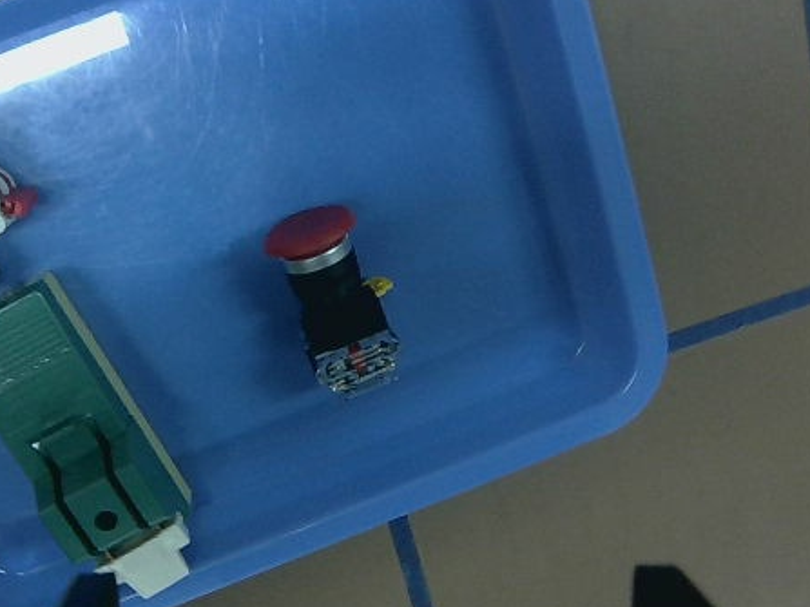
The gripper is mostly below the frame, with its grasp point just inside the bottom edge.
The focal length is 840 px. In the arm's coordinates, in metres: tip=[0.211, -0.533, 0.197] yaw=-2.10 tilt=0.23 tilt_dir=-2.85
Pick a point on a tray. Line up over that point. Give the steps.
Tray: pixel (325, 28)
Where the gripper would land: (251, 292)
Gap right in the picture ≈ 0.034 m
Gap up in the picture ≈ 0.108 m
Picture right, in the arm's axes = (cos(yaw), sin(yaw)) = (cos(-2.10), sin(-2.10)) = (-0.505, -0.863)
Picture up, in the arm's axes = (-sin(yaw), cos(yaw)) = (0.863, -0.505)
Move = gap right × picture right + gap up × picture up = 0.034 × (-0.505, -0.863) + 0.108 × (0.863, -0.505) = (0.076, -0.084) m
New position = tip + move = (0.211, -0.533) + (0.076, -0.084) = (0.287, -0.617) m
Length of the move = √(0.076² + (-0.084)²) = 0.113 m
Lined up before moving (within 0.02 m)? 0.113 ≥ 0.02, so no
